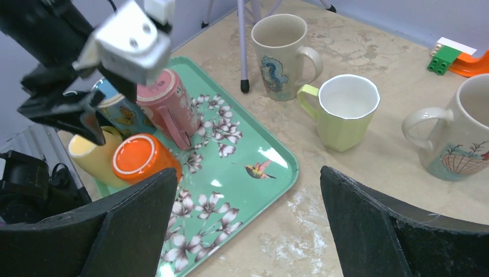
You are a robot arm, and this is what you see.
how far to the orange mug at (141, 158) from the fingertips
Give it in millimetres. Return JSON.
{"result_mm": 288}
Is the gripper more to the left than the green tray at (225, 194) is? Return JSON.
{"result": false}
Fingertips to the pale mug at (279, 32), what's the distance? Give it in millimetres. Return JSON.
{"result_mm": 385}
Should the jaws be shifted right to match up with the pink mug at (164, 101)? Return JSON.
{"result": false}
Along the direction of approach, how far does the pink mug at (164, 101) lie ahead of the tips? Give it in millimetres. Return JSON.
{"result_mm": 245}
